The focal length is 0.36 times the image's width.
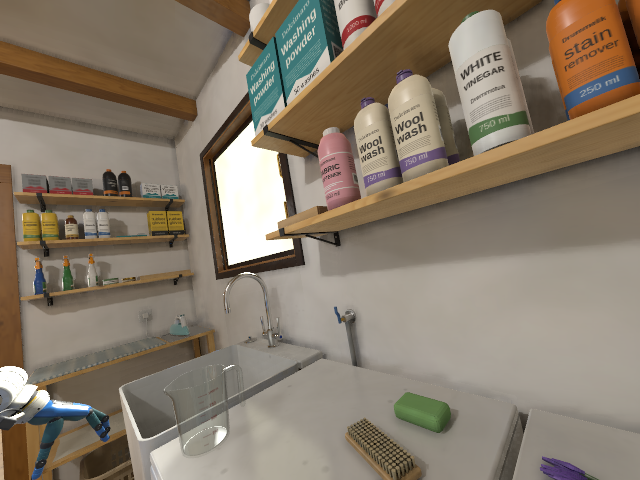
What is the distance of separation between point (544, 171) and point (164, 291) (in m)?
2.38

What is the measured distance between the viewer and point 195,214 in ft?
6.63

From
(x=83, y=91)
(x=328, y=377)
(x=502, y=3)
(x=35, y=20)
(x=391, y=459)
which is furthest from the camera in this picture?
(x=83, y=91)

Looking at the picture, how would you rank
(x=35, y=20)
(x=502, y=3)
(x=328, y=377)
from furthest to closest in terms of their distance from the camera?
(x=35, y=20)
(x=328, y=377)
(x=502, y=3)

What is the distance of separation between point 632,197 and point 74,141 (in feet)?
9.20

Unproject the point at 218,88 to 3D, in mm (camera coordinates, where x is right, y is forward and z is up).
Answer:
(-639, 1567, 954)

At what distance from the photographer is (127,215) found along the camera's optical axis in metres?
1.96

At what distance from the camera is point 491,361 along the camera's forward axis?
0.59 m

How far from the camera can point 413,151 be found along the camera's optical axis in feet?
1.52

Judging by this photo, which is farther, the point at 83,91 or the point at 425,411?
the point at 83,91

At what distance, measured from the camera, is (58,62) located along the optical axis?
1.36m

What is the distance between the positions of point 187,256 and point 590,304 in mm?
2417

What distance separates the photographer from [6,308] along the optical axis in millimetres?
1473

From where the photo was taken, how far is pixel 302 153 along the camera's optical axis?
0.98m

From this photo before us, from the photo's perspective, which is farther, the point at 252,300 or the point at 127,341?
the point at 127,341

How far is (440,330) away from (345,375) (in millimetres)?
319

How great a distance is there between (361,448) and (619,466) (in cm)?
37.0

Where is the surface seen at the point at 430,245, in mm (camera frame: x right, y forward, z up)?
(301, 677, -15)

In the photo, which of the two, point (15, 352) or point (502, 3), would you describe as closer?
point (502, 3)

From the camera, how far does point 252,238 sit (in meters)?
1.49

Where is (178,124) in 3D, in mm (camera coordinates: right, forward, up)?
(-1194, 2099, 975)

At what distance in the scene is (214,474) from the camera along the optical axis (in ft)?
1.54

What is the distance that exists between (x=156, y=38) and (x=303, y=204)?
1286mm
